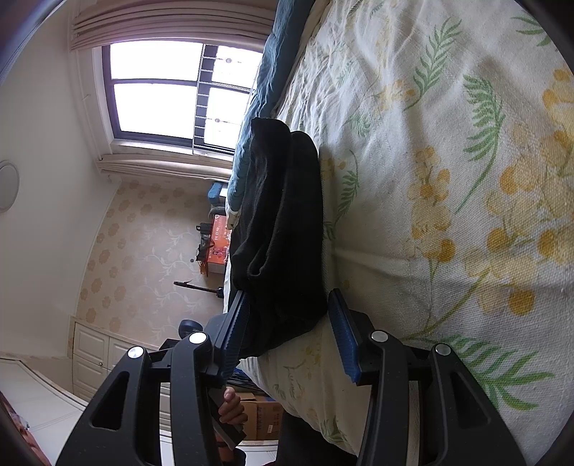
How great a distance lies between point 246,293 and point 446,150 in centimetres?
12.8

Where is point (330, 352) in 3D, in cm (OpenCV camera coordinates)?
(2.6, 7.5, 13.0)

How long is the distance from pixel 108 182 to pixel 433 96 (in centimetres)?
353.1

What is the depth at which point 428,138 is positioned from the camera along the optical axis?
8.0 centimetres

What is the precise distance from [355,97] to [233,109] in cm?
198.7

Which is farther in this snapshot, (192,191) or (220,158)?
(192,191)

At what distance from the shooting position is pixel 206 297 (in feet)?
7.264

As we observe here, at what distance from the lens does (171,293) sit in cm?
209.9

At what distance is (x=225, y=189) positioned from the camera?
7.204 feet

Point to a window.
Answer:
[168, 90]

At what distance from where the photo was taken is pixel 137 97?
1.458 meters

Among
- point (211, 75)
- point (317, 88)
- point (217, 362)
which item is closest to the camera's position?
point (217, 362)

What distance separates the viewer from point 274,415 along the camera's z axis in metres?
1.529

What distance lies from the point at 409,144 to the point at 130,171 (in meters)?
2.959

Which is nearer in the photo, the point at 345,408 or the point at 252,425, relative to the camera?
the point at 345,408

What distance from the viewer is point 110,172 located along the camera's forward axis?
6.714 feet

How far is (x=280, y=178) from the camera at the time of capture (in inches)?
6.10

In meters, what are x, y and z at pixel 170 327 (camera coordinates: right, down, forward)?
(-1.270, 0.931, 1.945)
